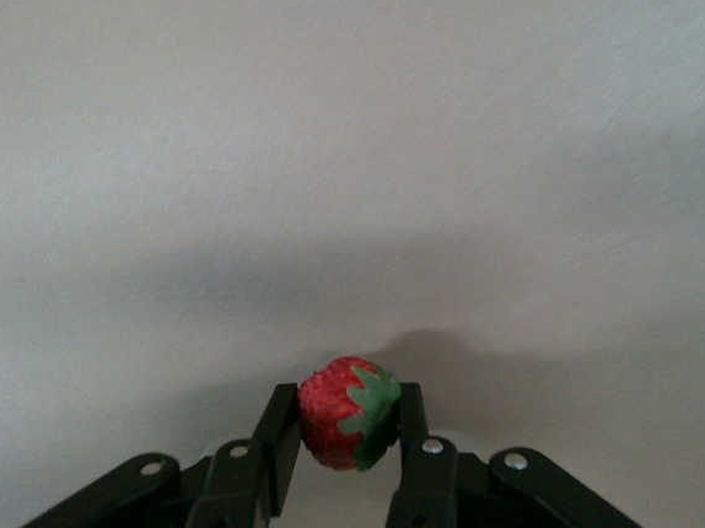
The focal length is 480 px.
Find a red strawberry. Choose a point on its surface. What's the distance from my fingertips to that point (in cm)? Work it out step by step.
Where the fingertips would meet: at (347, 408), depth ~ 16.4 cm
Red strawberry: at (346, 399), depth ~ 13.4 cm
Forward = object depth - fingertip depth = 13.4 - 16.4 = -3.0 cm
Right of the fingertips ~ 0.2 cm
Down from the fingertips ~ -1.3 cm
Distance = sqrt(forward**2 + right**2 + down**2) = sqrt((-3.0)**2 + 0.2**2 + (-1.3)**2) = 3.3 cm
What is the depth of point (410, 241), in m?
0.174
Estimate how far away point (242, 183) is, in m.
0.188
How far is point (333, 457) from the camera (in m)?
0.134
